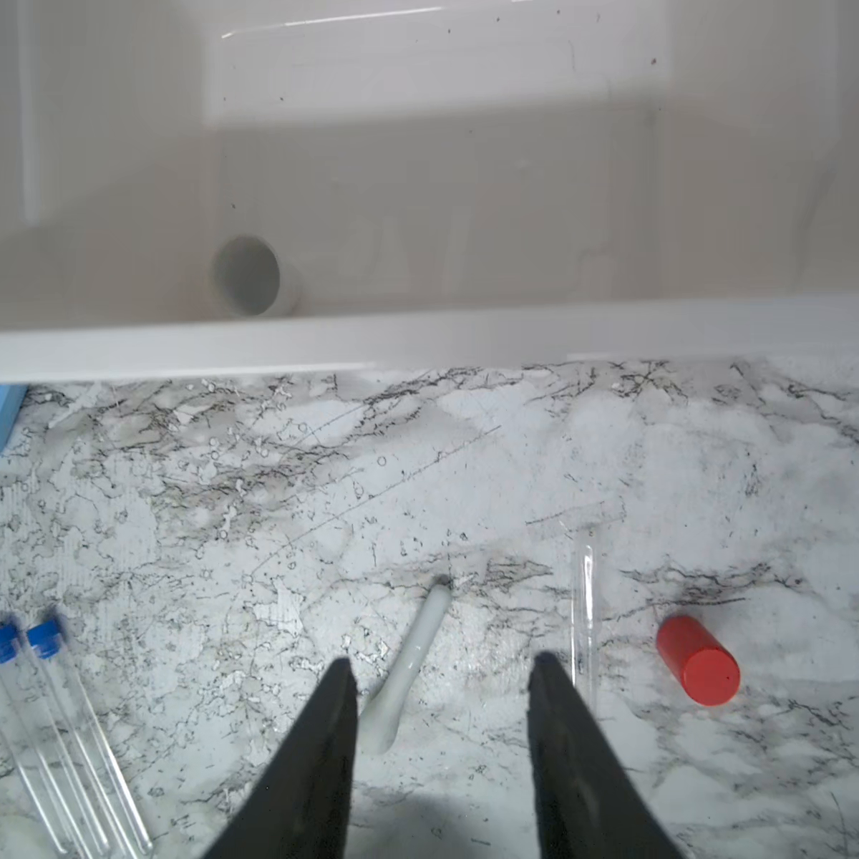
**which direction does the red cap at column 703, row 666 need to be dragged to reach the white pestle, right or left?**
Left.

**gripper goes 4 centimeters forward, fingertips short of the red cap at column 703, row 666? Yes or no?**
Yes.

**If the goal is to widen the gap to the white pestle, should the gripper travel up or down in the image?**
Up.

